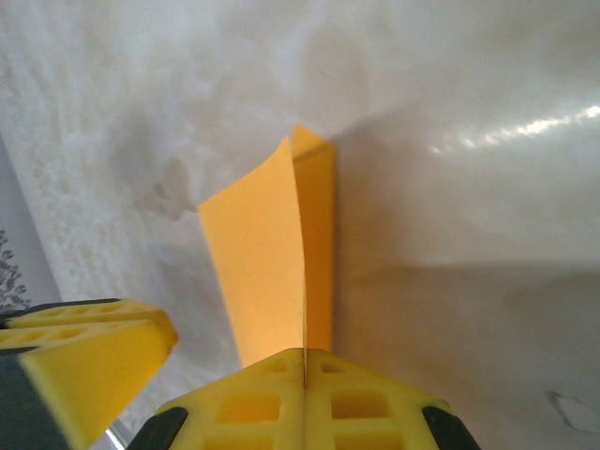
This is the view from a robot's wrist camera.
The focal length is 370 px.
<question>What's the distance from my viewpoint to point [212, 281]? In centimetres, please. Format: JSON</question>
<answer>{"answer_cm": 17.0}</answer>
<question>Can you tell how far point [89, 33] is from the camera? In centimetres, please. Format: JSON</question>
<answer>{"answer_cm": 18.9}</answer>
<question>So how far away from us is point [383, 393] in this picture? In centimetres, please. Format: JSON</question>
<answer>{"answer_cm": 6.9}</answer>
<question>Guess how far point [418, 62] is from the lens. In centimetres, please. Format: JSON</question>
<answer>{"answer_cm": 7.3}</answer>
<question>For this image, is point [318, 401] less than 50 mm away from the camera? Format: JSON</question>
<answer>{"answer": false}</answer>
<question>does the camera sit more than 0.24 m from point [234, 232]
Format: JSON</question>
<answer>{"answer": false}</answer>
